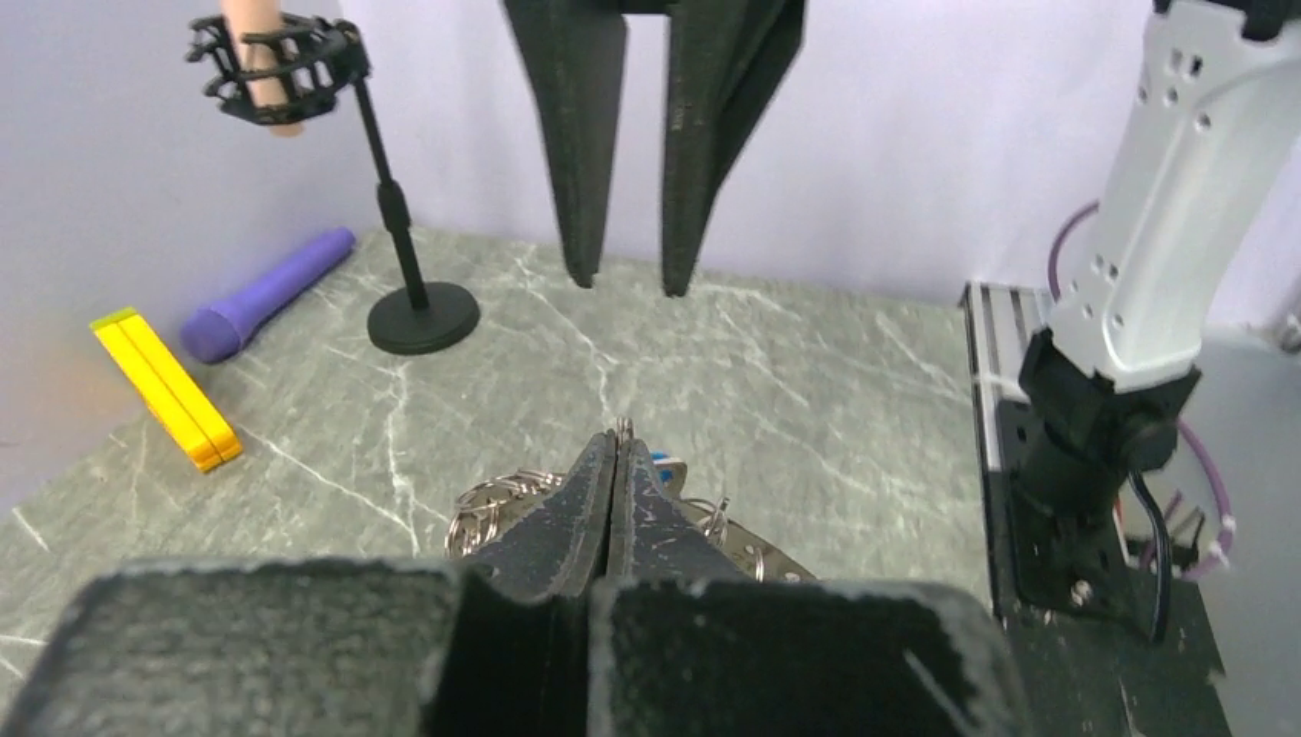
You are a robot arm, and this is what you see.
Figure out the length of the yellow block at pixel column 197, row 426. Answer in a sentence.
I make the yellow block at pixel column 197, row 426 about 14.7 cm.
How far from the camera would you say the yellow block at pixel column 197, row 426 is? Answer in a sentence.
It's roughly 51.1 cm from the lens.
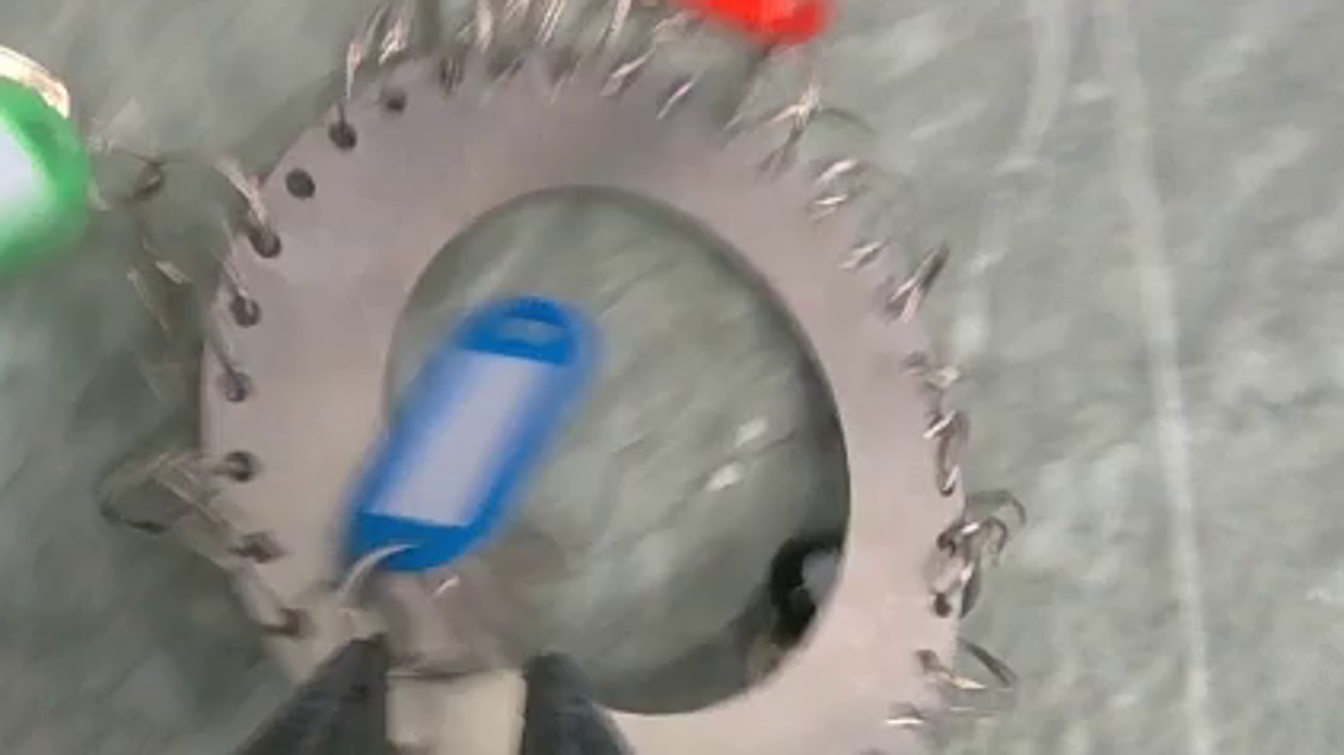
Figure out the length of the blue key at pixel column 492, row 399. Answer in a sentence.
I make the blue key at pixel column 492, row 399 about 5.0 cm.
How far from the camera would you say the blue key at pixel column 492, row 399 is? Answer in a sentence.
It's roughly 21.0 cm from the lens.
